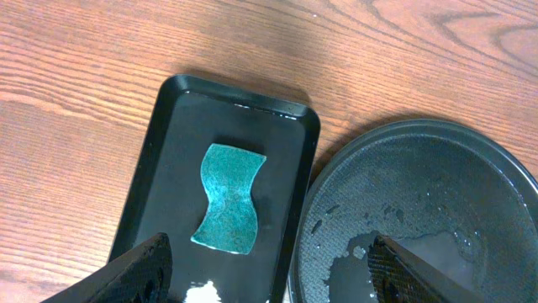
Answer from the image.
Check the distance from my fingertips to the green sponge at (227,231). 8.6 in.
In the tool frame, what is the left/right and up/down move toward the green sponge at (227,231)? Left by 1.9 in / down by 5.5 in.
